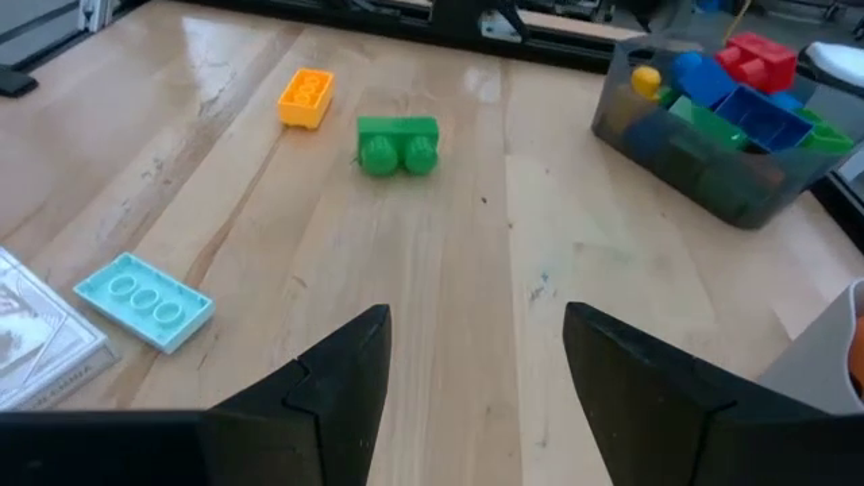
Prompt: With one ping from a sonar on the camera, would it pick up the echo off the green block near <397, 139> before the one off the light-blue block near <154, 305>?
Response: no

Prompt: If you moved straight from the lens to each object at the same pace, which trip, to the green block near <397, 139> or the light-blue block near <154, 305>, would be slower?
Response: the green block

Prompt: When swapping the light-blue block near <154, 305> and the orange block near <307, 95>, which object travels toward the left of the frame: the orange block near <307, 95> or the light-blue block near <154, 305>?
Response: the orange block

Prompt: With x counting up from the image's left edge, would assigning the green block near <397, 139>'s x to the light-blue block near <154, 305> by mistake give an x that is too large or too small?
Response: too large

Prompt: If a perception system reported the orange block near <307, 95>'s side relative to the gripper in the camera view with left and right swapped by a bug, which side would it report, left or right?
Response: right

